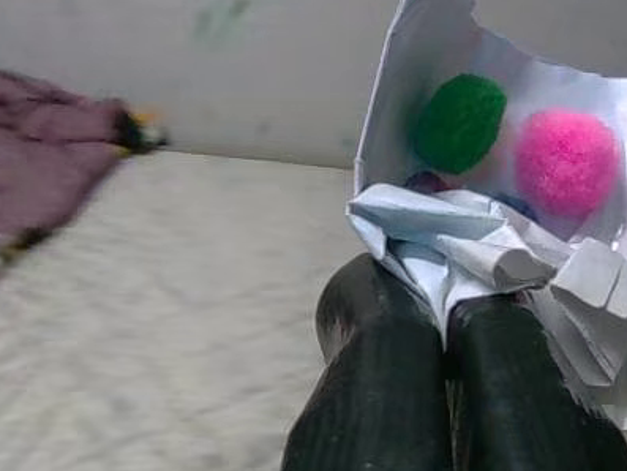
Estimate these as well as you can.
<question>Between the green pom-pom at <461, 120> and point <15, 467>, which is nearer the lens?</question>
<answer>The green pom-pom at <461, 120></answer>
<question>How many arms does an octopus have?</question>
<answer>eight</answer>
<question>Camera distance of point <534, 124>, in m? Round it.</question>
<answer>About 0.14 m</answer>
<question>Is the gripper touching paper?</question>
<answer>Yes, the gripper's fingers are holding crumpled paper.</answer>
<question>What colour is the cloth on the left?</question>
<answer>dusty purple</answer>
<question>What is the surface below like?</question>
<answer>It is a pale, off-white surface with faint grey marks.</answer>
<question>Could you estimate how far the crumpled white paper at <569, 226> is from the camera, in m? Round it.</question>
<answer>About 0.13 m</answer>
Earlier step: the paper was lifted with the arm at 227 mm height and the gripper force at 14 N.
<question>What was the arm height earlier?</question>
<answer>227 mm</answer>
